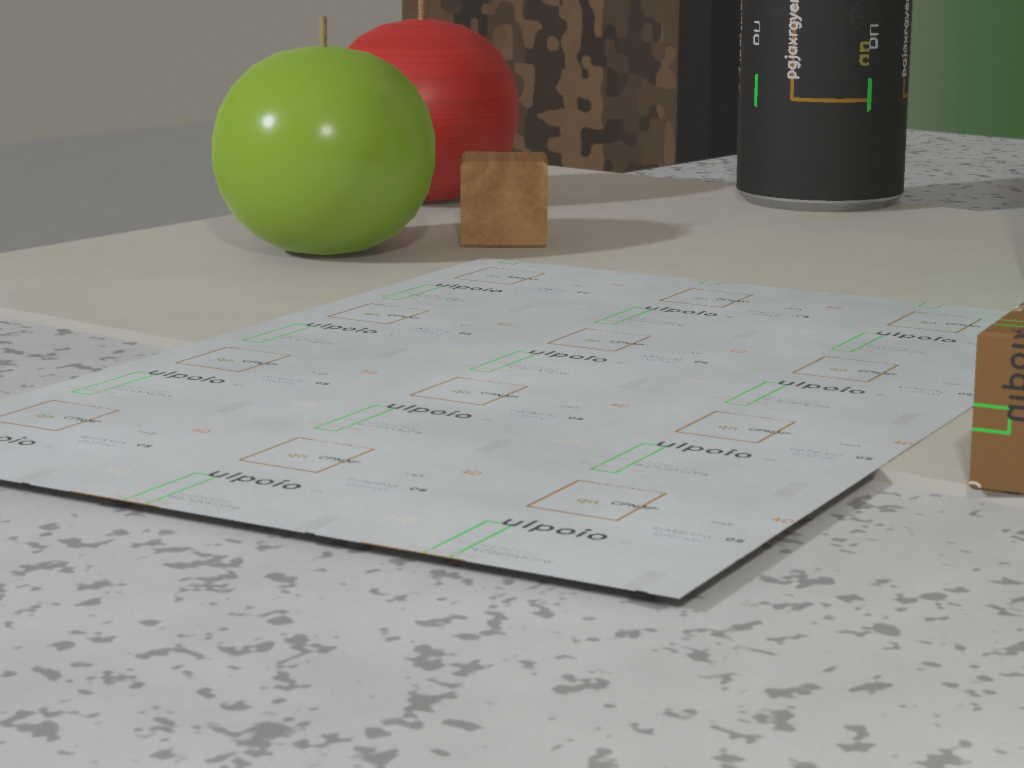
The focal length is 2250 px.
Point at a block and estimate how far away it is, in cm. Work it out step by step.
Position in the image: (504, 199)
Endpoints: (504, 152), (504, 247)
Size in the image = 247 - 152 = 95 px
Actual size: about 3.4 cm
Depth = focal length * actual size / size in the image = 2250 * 3.4 / 95 = 80.5 cm
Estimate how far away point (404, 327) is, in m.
0.647
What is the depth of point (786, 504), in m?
0.471
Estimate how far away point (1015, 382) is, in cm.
47.4
